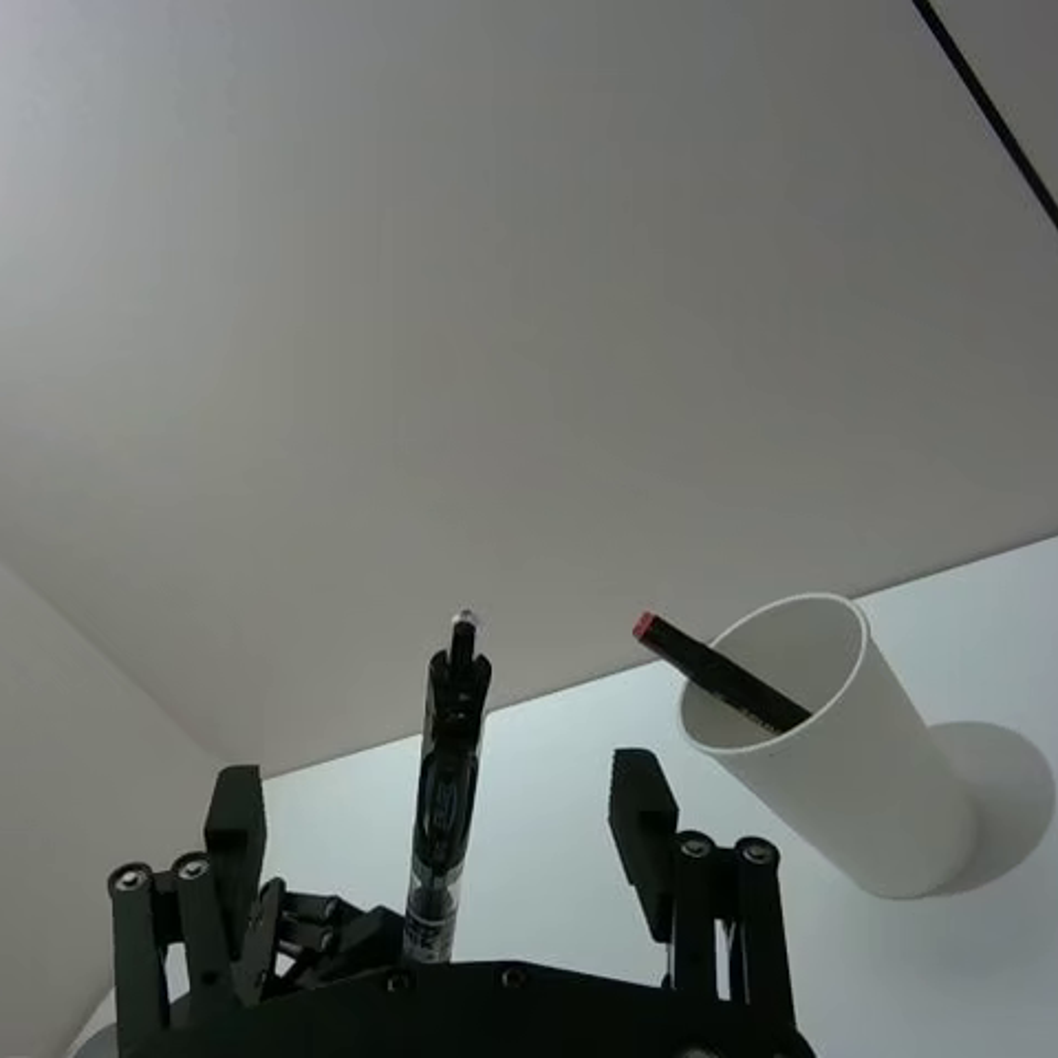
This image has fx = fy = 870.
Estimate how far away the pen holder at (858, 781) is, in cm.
36.7
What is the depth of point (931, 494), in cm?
48.1
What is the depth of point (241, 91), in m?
0.497
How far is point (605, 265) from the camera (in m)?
0.476
